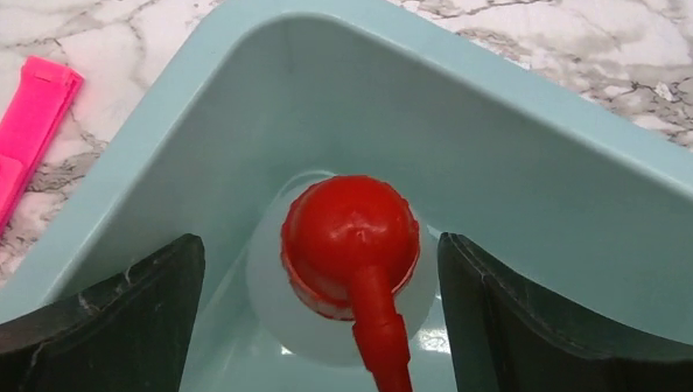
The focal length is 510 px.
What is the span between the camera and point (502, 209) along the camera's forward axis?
6.59 inches

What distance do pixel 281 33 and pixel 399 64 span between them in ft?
0.102

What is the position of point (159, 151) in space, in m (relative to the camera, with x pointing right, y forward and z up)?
(-0.043, 0.115, 0.010)

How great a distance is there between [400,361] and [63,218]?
3.10 inches

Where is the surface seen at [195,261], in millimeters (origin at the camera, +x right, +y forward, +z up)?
(-42, 140, -18)

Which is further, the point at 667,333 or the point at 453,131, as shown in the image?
the point at 667,333

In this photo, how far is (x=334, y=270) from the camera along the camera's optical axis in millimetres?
113

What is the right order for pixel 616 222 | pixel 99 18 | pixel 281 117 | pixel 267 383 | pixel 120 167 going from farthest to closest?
pixel 99 18
pixel 267 383
pixel 281 117
pixel 616 222
pixel 120 167

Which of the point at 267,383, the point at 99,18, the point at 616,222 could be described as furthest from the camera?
the point at 99,18

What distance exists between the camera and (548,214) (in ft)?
0.504

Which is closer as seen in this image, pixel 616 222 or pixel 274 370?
pixel 616 222

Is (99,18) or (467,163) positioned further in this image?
(99,18)

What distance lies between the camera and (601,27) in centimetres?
29.7

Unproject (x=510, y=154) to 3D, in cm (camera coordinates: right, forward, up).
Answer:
(4.4, 13.6, 1.1)

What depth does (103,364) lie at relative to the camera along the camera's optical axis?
0.085 m

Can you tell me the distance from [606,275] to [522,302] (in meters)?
0.093

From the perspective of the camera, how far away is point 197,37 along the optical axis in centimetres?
12.1

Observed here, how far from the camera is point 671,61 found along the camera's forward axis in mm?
293

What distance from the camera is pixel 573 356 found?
6.7 cm

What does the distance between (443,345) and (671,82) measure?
0.668 feet

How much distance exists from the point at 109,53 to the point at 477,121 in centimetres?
23.2

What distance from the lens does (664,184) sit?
11.7 centimetres

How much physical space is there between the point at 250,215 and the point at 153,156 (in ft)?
0.278
